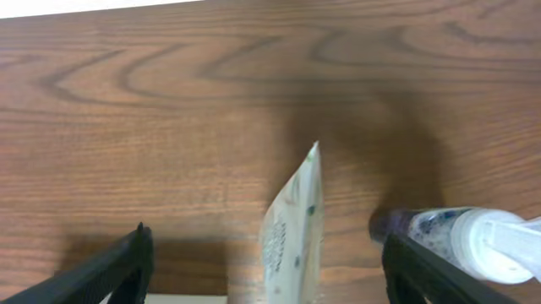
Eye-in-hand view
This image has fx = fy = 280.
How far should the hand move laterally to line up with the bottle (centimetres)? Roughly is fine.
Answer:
Right 12 cm
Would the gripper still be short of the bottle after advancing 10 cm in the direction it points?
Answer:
No
